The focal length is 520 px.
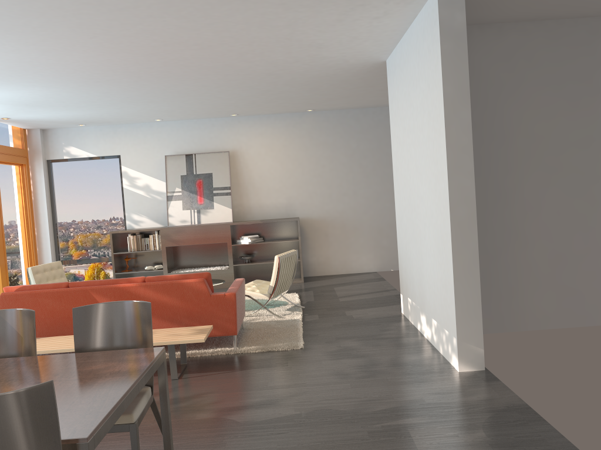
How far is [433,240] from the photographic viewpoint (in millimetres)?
4819

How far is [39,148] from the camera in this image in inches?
382

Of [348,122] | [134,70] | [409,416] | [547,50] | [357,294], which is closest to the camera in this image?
[409,416]

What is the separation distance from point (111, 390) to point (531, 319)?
4.41 m

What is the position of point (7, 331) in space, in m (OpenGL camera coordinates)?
(-1.82, -0.69, -3.23)

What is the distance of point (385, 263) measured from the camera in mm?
10044

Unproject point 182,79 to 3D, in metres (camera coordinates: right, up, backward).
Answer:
(-1.51, 1.81, -6.68)

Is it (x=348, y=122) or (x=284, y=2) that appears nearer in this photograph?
(x=284, y=2)

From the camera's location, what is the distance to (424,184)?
16.5 feet

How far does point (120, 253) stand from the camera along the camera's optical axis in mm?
9272

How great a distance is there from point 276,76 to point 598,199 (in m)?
4.06

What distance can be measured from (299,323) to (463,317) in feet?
7.82

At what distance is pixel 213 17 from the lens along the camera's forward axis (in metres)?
4.52

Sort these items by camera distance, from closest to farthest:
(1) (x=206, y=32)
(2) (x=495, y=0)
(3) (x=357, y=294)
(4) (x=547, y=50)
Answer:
1. (2) (x=495, y=0)
2. (1) (x=206, y=32)
3. (4) (x=547, y=50)
4. (3) (x=357, y=294)

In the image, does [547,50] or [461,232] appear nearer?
[461,232]

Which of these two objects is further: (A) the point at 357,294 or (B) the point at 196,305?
(A) the point at 357,294

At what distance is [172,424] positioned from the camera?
3.67 meters

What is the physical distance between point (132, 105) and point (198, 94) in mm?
1215

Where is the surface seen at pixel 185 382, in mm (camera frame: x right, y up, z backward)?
(-999, -1411, -4529)

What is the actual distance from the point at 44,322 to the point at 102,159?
539cm

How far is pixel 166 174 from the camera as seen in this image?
970 centimetres

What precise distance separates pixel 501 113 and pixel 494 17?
933 millimetres

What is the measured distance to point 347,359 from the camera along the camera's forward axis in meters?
4.85
